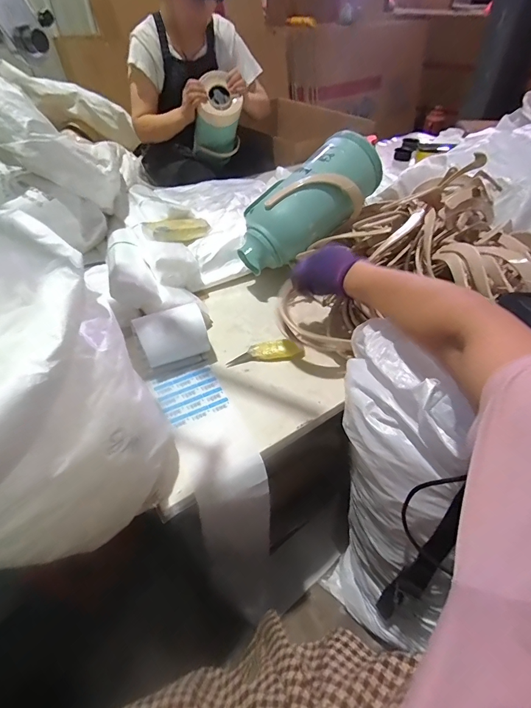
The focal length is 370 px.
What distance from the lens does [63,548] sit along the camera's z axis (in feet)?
1.390

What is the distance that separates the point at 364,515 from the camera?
614mm

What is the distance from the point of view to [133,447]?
43.0 centimetres

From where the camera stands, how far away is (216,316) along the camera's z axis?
780mm

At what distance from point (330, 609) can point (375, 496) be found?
0.460 metres

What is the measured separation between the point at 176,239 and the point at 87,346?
48.8 cm

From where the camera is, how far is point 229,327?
0.751 m

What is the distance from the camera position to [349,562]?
0.816m

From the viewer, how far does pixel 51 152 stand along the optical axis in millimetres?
710

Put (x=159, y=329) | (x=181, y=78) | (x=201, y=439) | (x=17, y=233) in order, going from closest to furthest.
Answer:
1. (x=17, y=233)
2. (x=201, y=439)
3. (x=159, y=329)
4. (x=181, y=78)

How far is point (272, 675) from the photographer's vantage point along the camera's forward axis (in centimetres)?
40.9

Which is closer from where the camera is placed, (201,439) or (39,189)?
(201,439)

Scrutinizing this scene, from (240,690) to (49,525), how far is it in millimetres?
268

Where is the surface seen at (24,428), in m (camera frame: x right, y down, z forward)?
(-0.211, 0.065, 0.320)

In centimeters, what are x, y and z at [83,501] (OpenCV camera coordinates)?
(-20.1, 16.3, 40.5)

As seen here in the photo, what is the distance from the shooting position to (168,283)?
779mm

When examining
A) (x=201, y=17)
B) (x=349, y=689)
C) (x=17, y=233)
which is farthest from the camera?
(x=201, y=17)

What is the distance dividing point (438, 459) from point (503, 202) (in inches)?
26.11

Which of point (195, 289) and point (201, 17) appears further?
point (201, 17)

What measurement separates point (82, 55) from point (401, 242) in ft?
7.664

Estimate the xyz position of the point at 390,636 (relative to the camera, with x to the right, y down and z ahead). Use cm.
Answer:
(24.2, 54.9, 71.3)

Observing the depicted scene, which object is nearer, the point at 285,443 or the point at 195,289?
the point at 285,443

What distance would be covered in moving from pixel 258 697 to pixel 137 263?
0.733 metres
